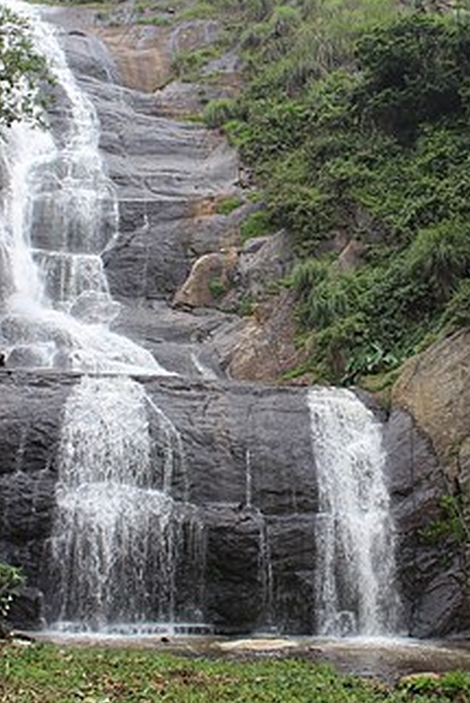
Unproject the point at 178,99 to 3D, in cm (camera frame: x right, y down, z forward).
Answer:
(-220, -974, 3841)

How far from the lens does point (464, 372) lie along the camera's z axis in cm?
1908

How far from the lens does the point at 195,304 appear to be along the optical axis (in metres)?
27.3

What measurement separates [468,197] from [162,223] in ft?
31.3

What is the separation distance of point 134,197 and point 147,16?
62.2 ft

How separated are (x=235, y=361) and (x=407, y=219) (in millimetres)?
5827

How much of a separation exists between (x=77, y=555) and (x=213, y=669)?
612cm

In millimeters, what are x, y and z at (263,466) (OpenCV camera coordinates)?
(509, 2025, 18130)

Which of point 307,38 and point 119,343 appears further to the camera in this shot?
point 307,38

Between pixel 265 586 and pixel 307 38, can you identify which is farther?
pixel 307 38

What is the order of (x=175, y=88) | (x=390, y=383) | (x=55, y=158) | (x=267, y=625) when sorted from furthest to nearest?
1. (x=175, y=88)
2. (x=55, y=158)
3. (x=390, y=383)
4. (x=267, y=625)

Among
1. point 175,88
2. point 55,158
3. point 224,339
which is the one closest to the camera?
point 224,339

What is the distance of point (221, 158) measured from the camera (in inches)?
1329

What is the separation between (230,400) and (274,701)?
10771 millimetres

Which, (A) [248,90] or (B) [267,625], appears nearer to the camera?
(B) [267,625]

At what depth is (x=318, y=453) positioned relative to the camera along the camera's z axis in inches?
726

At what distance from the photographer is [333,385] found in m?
22.3

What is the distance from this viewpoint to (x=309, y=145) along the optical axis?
30.5m

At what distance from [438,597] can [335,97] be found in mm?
19749

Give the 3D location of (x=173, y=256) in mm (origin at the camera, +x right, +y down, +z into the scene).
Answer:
(-1744, -2719, 28722)

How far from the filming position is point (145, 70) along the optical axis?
41.0 m

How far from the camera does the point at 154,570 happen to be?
648 inches

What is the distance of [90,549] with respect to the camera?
54.1 feet
